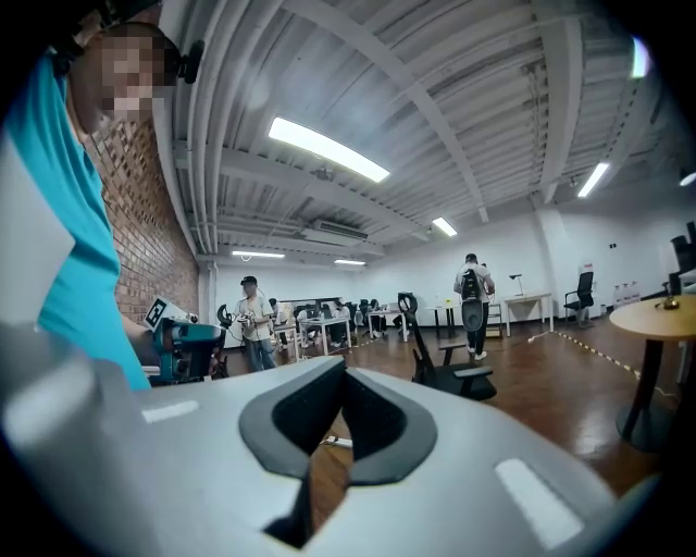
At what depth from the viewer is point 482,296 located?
193.2 cm

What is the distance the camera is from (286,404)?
6.3 cm

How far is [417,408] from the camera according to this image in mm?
62

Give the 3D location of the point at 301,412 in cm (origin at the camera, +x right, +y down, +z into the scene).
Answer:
(-2.4, 7.4, 6.9)

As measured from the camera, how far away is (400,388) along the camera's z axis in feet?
0.260

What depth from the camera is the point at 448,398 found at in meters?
0.065

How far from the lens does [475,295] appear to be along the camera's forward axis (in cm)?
191.4

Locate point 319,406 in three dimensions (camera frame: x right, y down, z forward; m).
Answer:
(-0.017, 0.079, 0.081)

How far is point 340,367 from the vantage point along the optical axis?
0.102 meters

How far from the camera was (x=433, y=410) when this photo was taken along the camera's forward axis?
0.059 metres

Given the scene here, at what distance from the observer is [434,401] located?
65 millimetres
